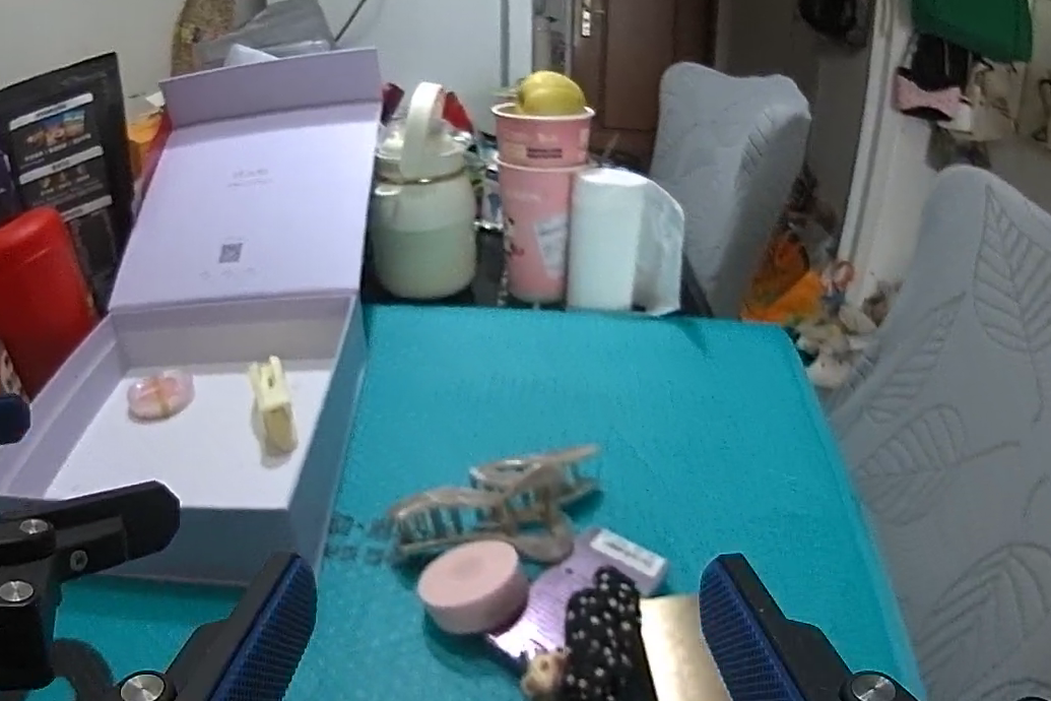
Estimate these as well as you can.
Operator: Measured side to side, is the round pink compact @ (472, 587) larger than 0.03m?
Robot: Yes.
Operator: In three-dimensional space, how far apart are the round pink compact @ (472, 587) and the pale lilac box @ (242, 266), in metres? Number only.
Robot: 0.327
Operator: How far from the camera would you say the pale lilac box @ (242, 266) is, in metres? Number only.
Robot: 0.456
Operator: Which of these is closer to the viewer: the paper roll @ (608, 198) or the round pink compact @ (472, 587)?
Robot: round pink compact
